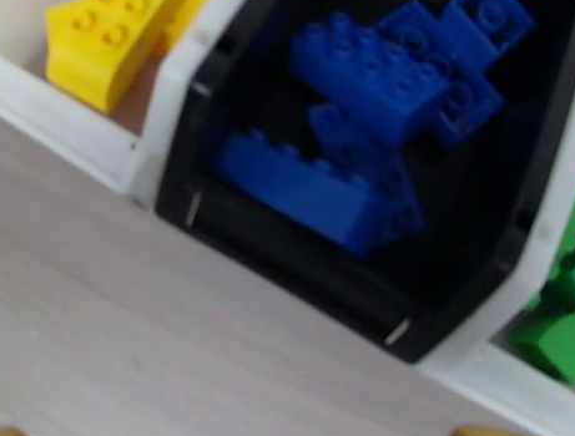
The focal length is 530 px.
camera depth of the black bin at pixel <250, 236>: 19.3 centimetres
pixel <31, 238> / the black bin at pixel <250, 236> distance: 11.2 centimetres
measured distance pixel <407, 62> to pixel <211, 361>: 15.2 centimetres
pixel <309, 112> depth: 21.7 centimetres
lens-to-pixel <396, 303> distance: 18.5 centimetres
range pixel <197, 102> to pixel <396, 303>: 9.8 centimetres
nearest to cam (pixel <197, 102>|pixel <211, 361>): Pixel <197, 102>
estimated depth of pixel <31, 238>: 22.7 centimetres
